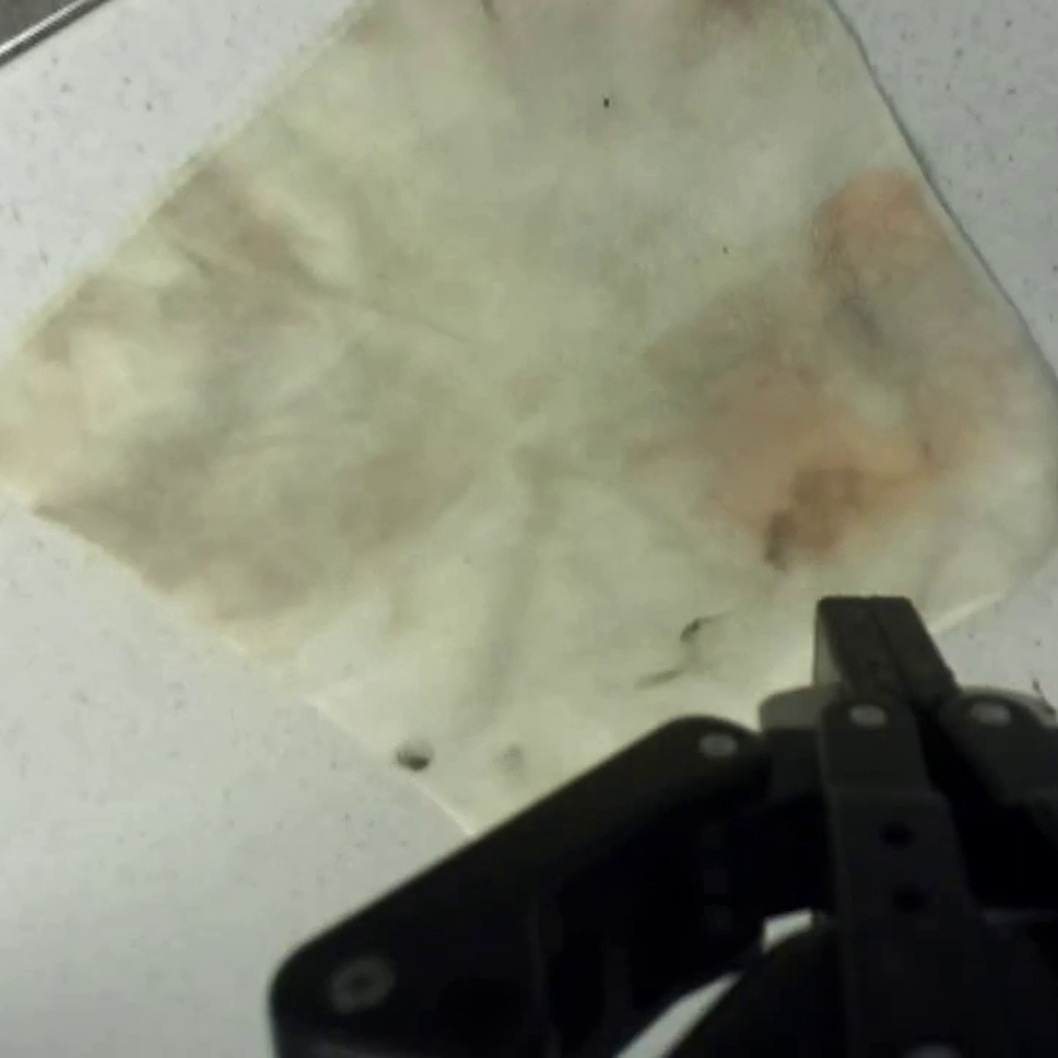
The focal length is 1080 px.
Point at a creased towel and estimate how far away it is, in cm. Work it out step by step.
Location: (542, 376)
Edges: (281, 678), (886, 110)
Size in pixels = sqrt((886 - 281)**2 + (678 - 110)**2) = 830 px
True size ~ 28.7 cm
Distance = focal length * true size / size in pixels = 1080 * 28.7 / 830 = 37.3 cm
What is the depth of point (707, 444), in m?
0.366
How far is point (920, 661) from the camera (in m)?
0.144
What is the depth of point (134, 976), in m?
0.495
